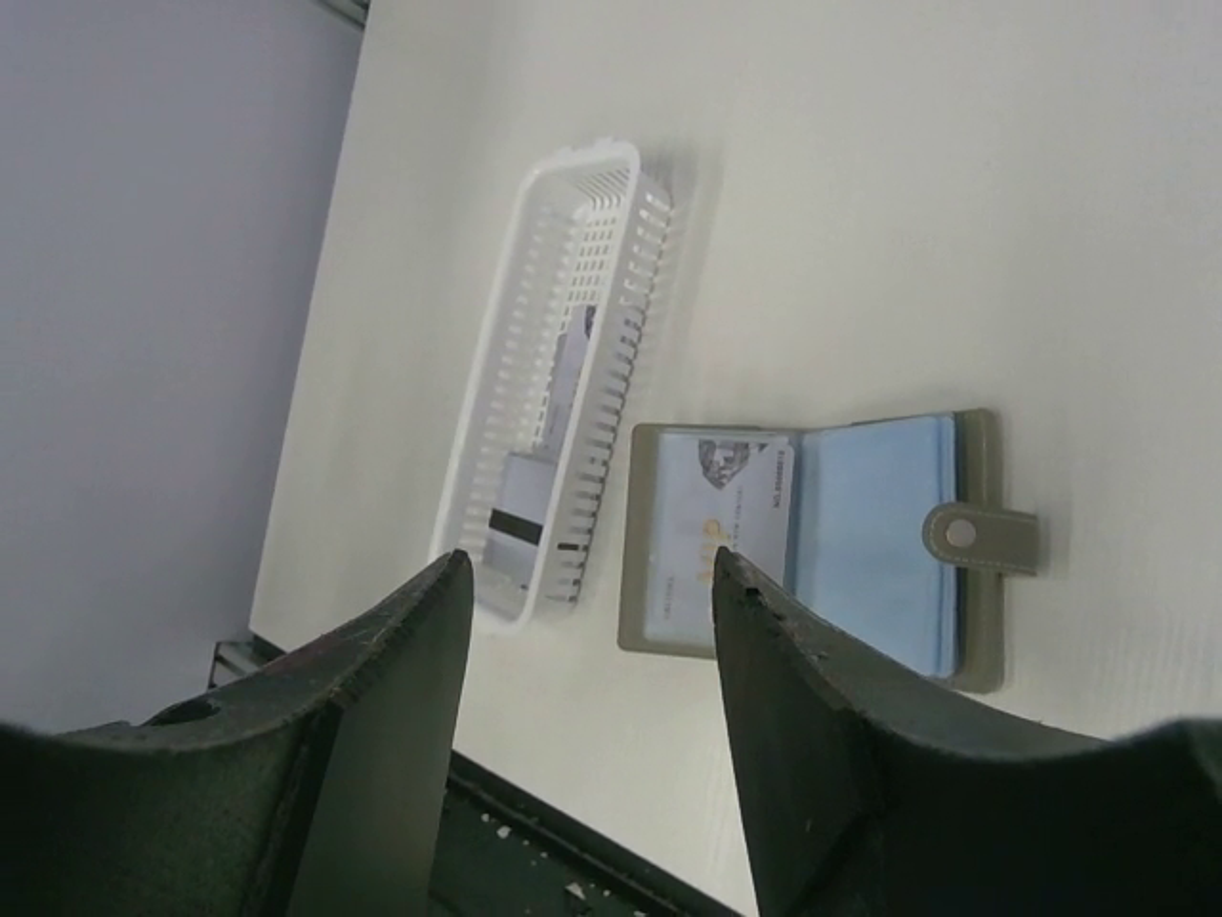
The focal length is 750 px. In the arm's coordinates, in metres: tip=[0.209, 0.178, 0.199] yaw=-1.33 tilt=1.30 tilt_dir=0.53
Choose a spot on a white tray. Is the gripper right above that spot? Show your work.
White tray: pixel (587, 230)
Going straight down, the gripper lands at: (938, 625)
Offset right in the image ≈ -0.188 m
Offset up in the image ≈ 0.254 m
Image right, in the arm's axes = (cos(yaw), sin(yaw)) = (cos(-1.33), sin(-1.33)) = (0.238, -0.971)
Image up, in the arm's axes = (-sin(yaw), cos(yaw)) = (0.971, 0.238)
Move = offset right × image right + offset up × image up = -0.188 × (0.238, -0.971) + 0.254 × (0.971, 0.238) = (0.202, 0.243) m
New position = tip + move = (0.209, 0.178) + (0.202, 0.243) = (0.411, 0.421) m
Distance to move = √(0.202² + 0.243²) = 0.316 m
Lined up (within 0.02 m)? 0.316 ≥ 0.02, so no
